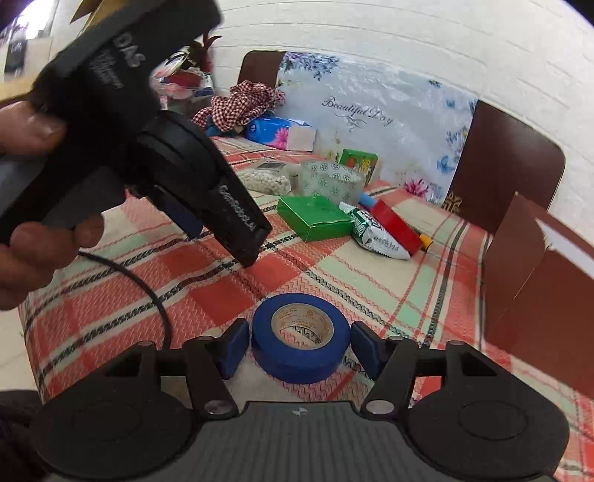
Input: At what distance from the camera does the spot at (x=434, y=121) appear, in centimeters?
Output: Estimated at 44.9 cm.
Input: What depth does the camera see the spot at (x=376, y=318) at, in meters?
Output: The spot at (x=376, y=318) sits about 0.198 m away.
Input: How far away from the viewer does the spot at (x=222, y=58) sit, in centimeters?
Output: 69.9 cm.
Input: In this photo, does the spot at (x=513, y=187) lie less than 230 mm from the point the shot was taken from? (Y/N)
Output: N
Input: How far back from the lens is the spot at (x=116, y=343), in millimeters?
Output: I'd say 126 mm.
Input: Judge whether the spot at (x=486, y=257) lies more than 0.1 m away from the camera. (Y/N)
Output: Y
